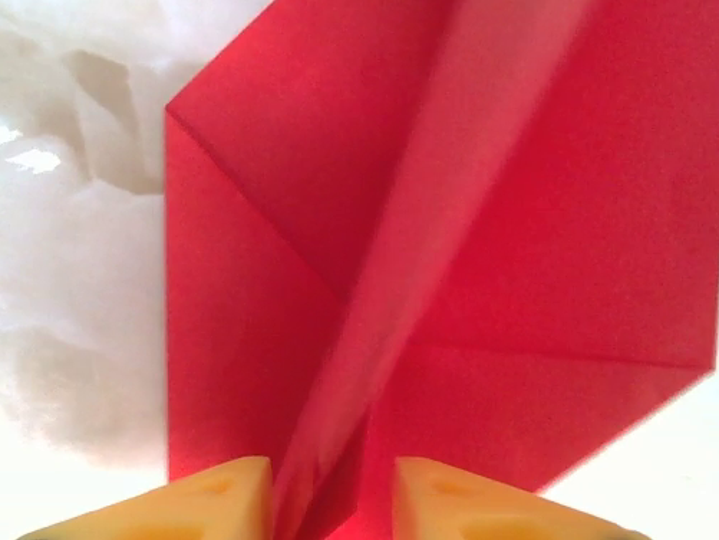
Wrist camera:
What's the horizontal offset of the layered red paper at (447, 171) from the tool tip in this view? -> My estimate is 22 mm right.
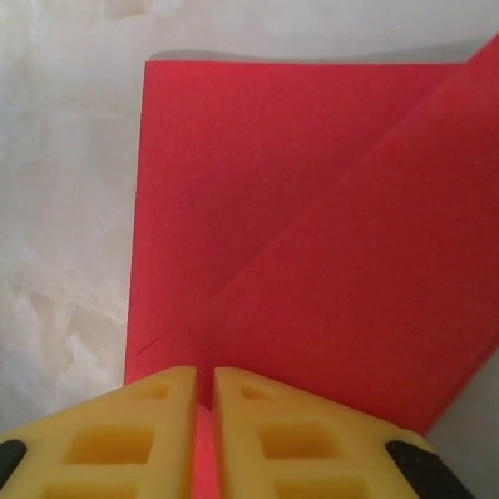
What's the horizontal offset of the layered red paper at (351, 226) from the tool tip in this view? -> My estimate is 21 mm right.
